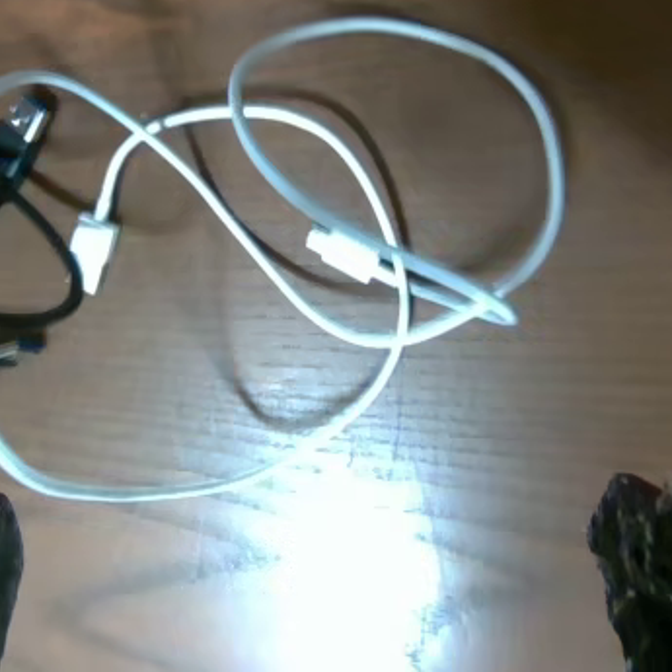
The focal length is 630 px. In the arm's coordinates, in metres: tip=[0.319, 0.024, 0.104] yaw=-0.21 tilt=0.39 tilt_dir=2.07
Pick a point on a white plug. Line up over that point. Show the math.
White plug: pixel (94, 234)
Where the gripper would land: (385, 378)
Gap right in the image ≈ -0.104 m
Gap up in the image ≈ 0.046 m
Image right, in the arm's axes = (cos(yaw), sin(yaw)) = (cos(-0.21), sin(-0.21)) = (0.978, -0.208)
Image up, in the arm's axes = (-sin(yaw), cos(yaw)) = (0.208, 0.978)
Move = gap right * image right + gap up * image up = -0.104 * (0.978, -0.208) + 0.046 * (0.208, 0.978) = (-0.092, 0.067) m
New position = tip + move = (0.319, 0.024) + (-0.092, 0.067) = (0.227, 0.091) m
Distance to move = sqrt((-0.092)^2 + 0.067^2) = 0.114 m
Lined up before moving (within 0.02 m)? 0.114 >= 0.02, so no
